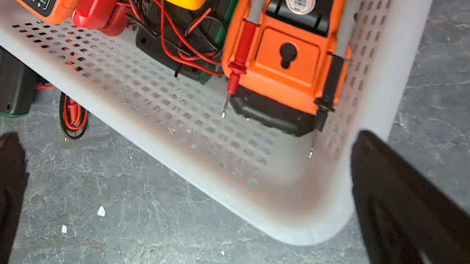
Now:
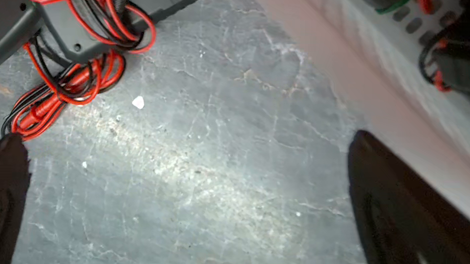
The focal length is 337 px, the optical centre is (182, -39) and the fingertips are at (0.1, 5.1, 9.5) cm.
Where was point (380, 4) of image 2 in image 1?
[196, 78]
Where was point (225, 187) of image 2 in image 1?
[172, 254]
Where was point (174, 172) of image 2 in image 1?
[136, 257]
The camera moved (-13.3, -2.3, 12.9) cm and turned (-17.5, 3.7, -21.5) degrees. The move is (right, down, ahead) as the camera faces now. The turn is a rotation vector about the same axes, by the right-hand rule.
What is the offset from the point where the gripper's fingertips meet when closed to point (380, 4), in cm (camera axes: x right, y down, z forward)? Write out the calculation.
Same point in image 1: (196, 78)
Lens distortion: small
With the camera's turn undone = (196, 78) rotated by (17.5, -3.7, 21.5) degrees = (151, -34)
Disparity in x = 151 - 380 = -229 px
Pixels from centre = 151 - 182 = -31 px
Depth = (focal length * move right - pixels from centre * move ahead) / disparity = (337 * (-13.3) - (-31) * 12.9) / (-229) = (-4482.1 - (-399.9)) / (-229) = -4082.2 / (-229) = 17.8 cm
Right of the camera: about 10.5 cm
Down from the camera: about 2.1 cm
From the fingertips = (right, down, depth) - fingertips = (10.5, 2.1, 17.8) - (0.1, 5.1, 9.5) = (10.4, -3.0, 8.3) cm
Would closing now pinch that exact spot? no
